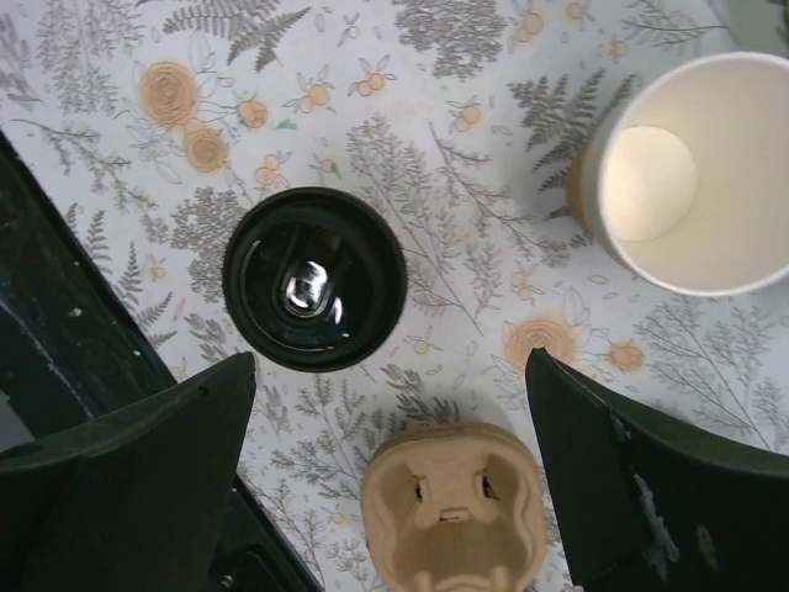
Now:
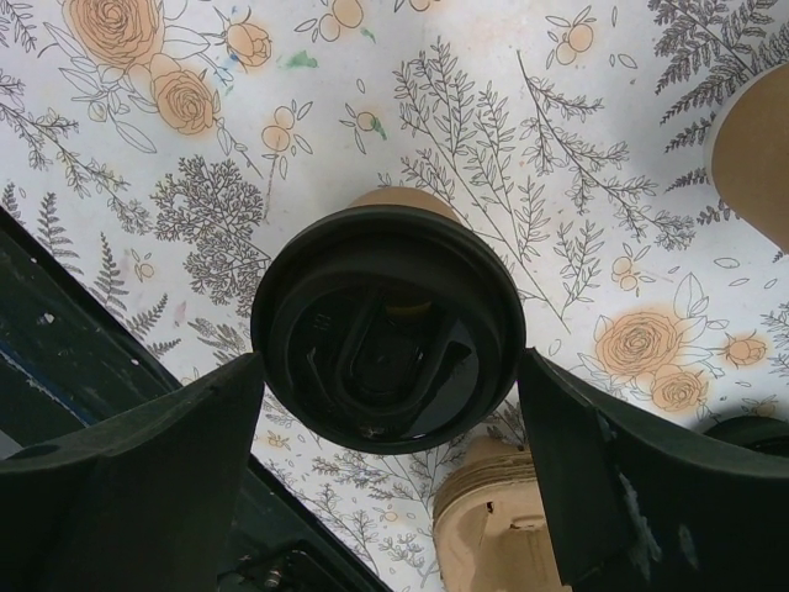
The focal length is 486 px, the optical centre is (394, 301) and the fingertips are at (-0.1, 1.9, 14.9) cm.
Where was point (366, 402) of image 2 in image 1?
[290, 314]
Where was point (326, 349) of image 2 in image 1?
[267, 272]
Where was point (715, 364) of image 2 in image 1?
[604, 369]
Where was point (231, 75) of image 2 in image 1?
[238, 133]
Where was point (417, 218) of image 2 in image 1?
[349, 201]
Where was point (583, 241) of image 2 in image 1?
[486, 258]
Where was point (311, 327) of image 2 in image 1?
[260, 260]
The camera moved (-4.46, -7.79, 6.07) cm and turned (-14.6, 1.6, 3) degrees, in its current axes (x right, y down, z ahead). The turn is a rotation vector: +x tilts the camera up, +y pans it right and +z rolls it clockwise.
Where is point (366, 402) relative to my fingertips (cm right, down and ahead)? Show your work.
Match in image 1: (290, 314)
Lens distortion: small
Corrected for the turn = (290, 314) rotated by (14.6, -1.6, -3) degrees = (270, 194)
Parallax in y = 194 - 402 = -208 px
Pixels from centre = 194 - 301 = -107 px
Depth = (focal length * move down - pixels from centre * move ahead) / parallax = (486 * (-7.79) - (-107) * 6.07) / (-208) = (-3785.94 - (-649.49)) / (-208) = -3136.45 / (-208) = 15.1 cm
Right of the camera = (x - centre x) * depth / focal length = (366 - 394) * 15.1 / 486 = -0.9 cm
Down from the camera = (y - centre y) * depth / focal length = (402 - 301) * 15.1 / 486 = 3.1 cm
From the fingertips = (right, down, depth) - fingertips = (-0.9, 3.1, 15.1) - (-0.1, 1.9, 14.9) = (-0.8, 1.2, 0.2) cm
Between the fingers? yes
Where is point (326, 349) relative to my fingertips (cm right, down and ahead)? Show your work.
Match in image 1: (267, 272)
Lens distortion: small
Corrected for the turn = (267, 272) rotated by (14.6, -1.6, -3) degrees = (241, 150)
Parallax in y = 150 - 349 = -199 px
Pixels from centre = 150 - 301 = -151 px
Depth = (focal length * move down - pixels from centre * move ahead) / parallax = (486 * (-7.79) - (-151) * 6.07) / (-199) = (-3785.94 - (-916.57)) / (-199) = -2869.37 / (-199) = 14.4 cm
Right of the camera = (x - centre x) * depth / focal length = (326 - 394) * 14.4 / 486 = -2.0 cm
Down from the camera = (y - centre y) * depth / focal length = (349 - 301) * 14.4 / 486 = 1.4 cm
From the fingertips = (right, down, depth) - fingertips = (-2.0, 1.4, 14.4) - (-0.1, 1.9, 14.9) = (-1.9, -0.5, -0.5) cm
Between the fingers? yes
